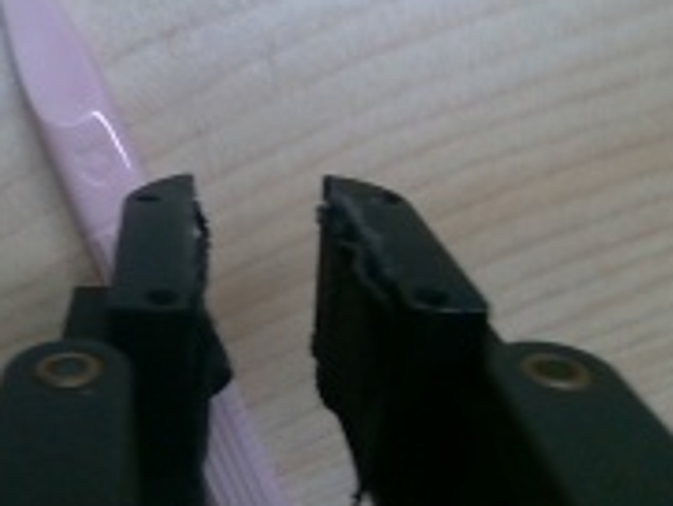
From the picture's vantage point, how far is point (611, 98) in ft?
0.51

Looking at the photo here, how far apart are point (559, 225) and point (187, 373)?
94 millimetres

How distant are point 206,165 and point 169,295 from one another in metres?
0.06

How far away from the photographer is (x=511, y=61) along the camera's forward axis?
149 mm

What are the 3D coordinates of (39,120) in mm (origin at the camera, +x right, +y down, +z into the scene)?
(-46, -21, 120)

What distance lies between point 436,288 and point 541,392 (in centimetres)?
1.4

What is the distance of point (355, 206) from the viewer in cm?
9.6

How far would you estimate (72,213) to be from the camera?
0.12m

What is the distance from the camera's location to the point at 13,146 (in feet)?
0.39

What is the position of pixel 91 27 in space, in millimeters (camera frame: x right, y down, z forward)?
(-39, -36, 123)

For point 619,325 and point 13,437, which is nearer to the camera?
point 13,437

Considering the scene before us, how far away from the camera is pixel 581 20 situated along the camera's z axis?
15.4cm

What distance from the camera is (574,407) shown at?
7.2 centimetres

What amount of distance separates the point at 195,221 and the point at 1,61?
5.2 centimetres

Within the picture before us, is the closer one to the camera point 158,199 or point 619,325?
point 158,199

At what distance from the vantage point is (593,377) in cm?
7.7

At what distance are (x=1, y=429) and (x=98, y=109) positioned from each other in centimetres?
7.3

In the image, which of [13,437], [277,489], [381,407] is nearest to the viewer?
[13,437]

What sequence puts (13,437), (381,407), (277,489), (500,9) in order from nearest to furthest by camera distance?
(13,437)
(381,407)
(277,489)
(500,9)

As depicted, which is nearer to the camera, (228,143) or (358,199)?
(358,199)

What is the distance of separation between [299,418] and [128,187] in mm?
48

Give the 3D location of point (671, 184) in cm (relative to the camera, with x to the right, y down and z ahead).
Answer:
(5.9, -1.3, 16.1)

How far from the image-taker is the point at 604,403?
73mm
